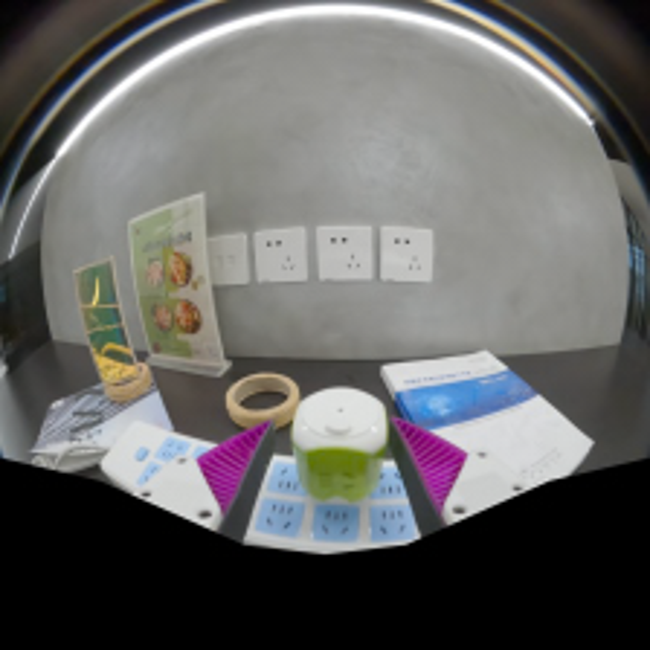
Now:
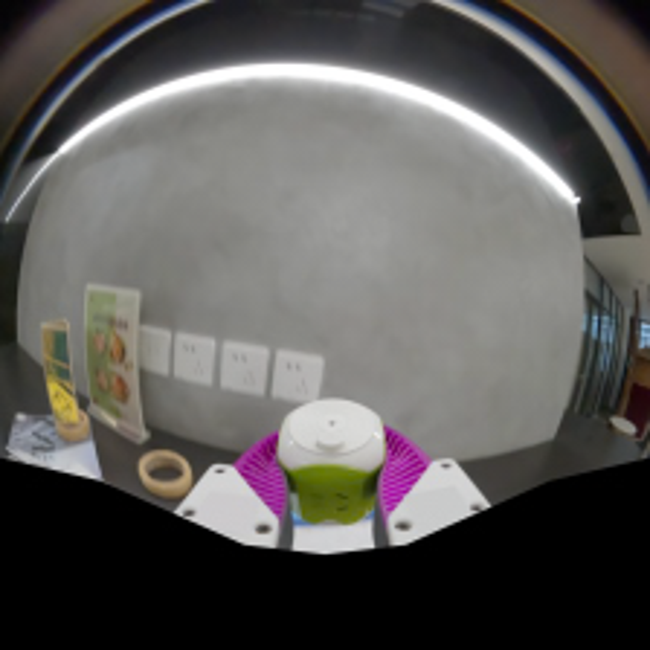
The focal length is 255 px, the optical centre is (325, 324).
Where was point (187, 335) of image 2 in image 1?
[268, 230]
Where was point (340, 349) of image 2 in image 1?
[447, 218]
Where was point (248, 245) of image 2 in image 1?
[324, 125]
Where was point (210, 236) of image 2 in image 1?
[277, 125]
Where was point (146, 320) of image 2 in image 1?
[213, 230]
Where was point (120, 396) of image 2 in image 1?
[189, 325]
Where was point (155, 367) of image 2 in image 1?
[231, 278]
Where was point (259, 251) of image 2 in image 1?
[339, 128]
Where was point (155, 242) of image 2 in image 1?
[209, 149]
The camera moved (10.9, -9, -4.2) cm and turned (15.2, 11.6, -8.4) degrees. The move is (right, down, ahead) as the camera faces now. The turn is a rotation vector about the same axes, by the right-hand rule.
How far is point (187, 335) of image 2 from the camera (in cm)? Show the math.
Match in image 1: (268, 230)
Lens distortion: too large to triangulate
Depth ≈ 43.7 cm
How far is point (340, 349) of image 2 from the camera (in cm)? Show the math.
Match in image 1: (447, 218)
Lens distortion: too large to triangulate
Depth ≈ 46.3 cm
